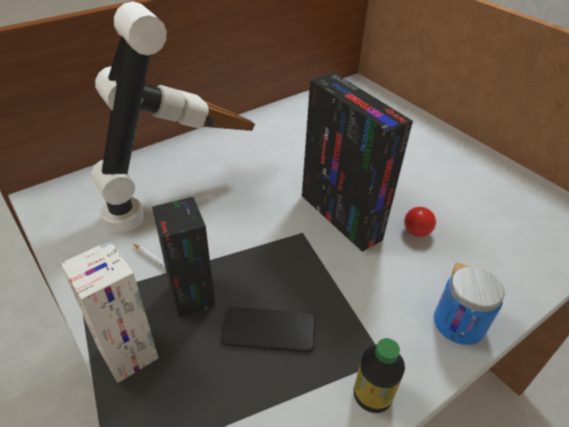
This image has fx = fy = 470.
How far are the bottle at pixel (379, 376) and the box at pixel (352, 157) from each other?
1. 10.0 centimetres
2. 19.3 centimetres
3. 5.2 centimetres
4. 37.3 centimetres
4.
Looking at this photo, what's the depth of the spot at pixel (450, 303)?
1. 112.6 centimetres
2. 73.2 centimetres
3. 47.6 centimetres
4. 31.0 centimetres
2.
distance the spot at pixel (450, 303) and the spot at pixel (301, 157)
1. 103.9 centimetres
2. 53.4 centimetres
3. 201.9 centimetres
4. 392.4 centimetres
2.
